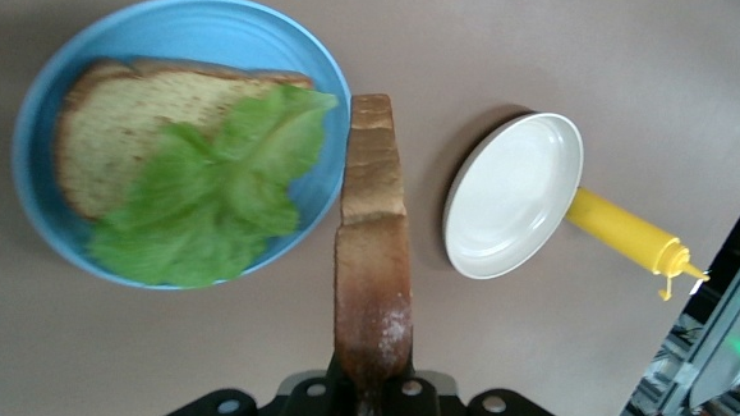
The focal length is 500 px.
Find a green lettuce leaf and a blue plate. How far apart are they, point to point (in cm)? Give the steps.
Green lettuce leaf: pixel (202, 209), depth: about 32.2 cm
Blue plate: pixel (225, 30), depth: about 30.1 cm
Gap across the image: about 11.3 cm
Depth gap = 32.2 - 30.1 = 2.1 cm
Straight-line distance = sqrt(gap across the image^2 + depth gap^2) = sqrt(11.3^2 + 2.1^2) = 11.5 cm
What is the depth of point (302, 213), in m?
0.383
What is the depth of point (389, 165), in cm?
15.2
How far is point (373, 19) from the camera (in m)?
0.368
